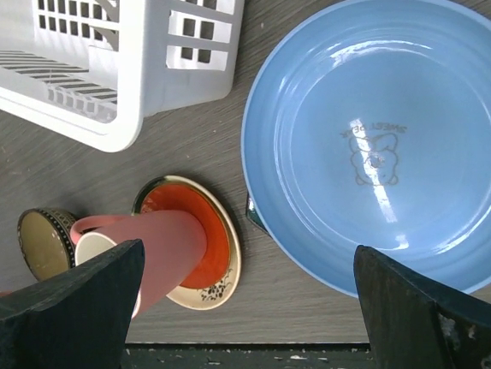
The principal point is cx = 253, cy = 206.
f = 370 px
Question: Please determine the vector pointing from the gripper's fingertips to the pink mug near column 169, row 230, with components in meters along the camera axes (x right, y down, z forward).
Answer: (-0.074, 0.005, 0.191)

